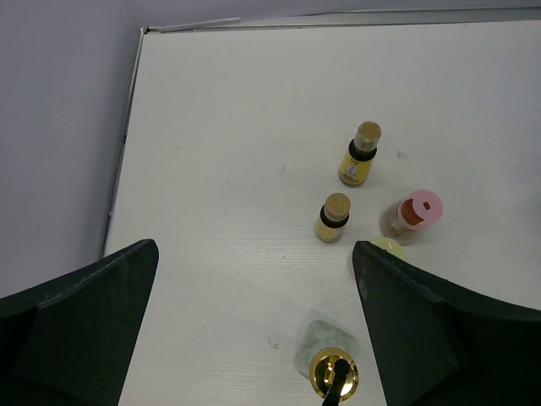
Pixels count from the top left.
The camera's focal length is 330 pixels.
Seen from the camera, the spout @ x=334, y=372 lies at a depth of 20.6cm.
The real-world distance between the spout @ x=334, y=372 and the point at x=144, y=250 is approximately 14.4cm.
In this image, the depth of the point at x=173, y=154 is roughly 57.8cm.
